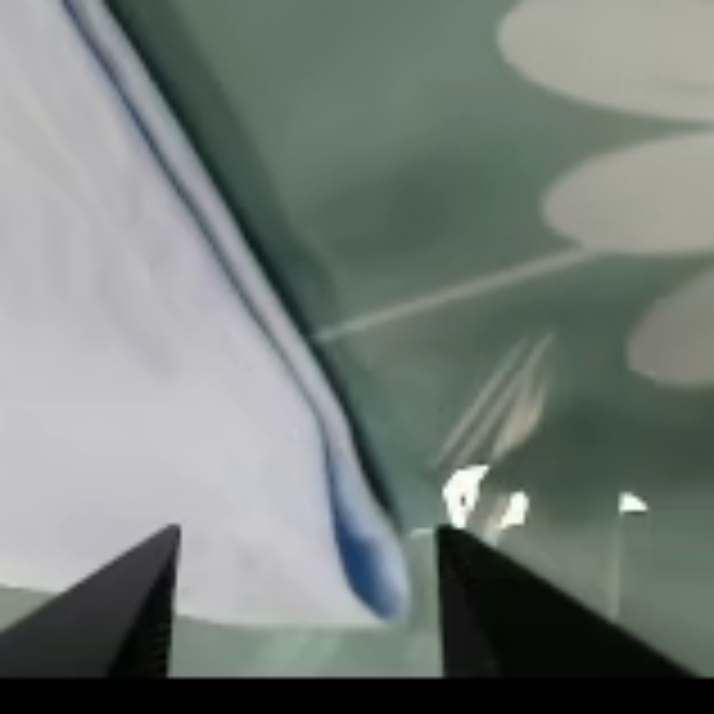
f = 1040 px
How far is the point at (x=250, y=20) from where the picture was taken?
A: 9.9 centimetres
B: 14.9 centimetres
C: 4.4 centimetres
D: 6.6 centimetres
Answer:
B: 14.9 centimetres
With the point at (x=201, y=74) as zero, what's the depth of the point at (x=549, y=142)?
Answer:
-2.1 centimetres
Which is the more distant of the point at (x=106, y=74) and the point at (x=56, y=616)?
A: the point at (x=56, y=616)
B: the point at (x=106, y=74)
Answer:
B: the point at (x=106, y=74)
